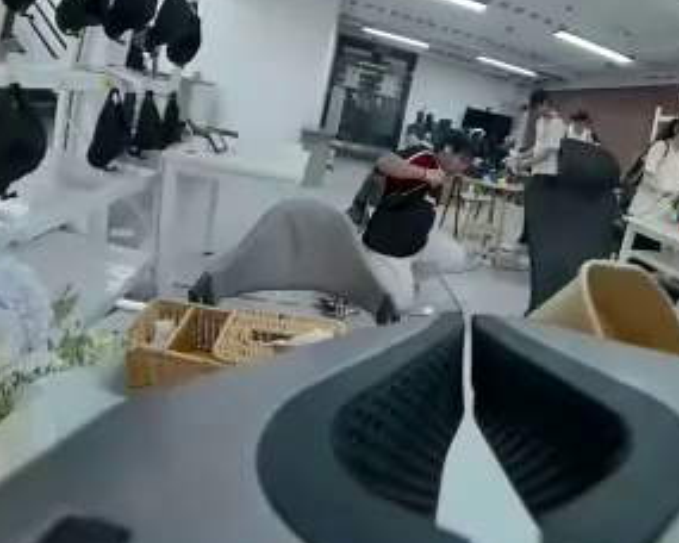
nearer the camera, the spot at [615, 77] or the spot at [677, 291]: the spot at [677, 291]
nearer the camera, the spot at [272, 113] or the spot at [539, 256]: the spot at [539, 256]
nearer the camera, the spot at [558, 20] or the spot at [434, 82]: the spot at [558, 20]
the spot at [389, 120] range from camera: 482 centimeters
the spot at [558, 20] ↔ the spot at [434, 82] distance: 193 centimeters
